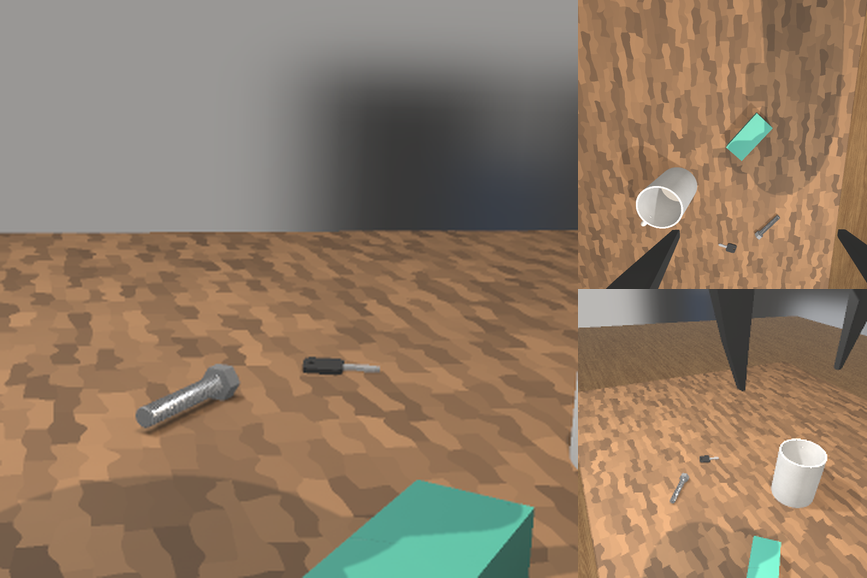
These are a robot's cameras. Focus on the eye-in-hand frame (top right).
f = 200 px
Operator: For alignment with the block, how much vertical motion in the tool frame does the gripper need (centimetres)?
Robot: 0.7 cm up
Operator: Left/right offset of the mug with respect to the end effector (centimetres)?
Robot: 17.7 cm to the left
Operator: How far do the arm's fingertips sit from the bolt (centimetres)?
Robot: 34.7 cm
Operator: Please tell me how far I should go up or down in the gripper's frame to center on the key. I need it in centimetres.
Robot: 26.4 cm down
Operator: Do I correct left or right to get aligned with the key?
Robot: left
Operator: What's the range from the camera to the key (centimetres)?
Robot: 47.6 cm
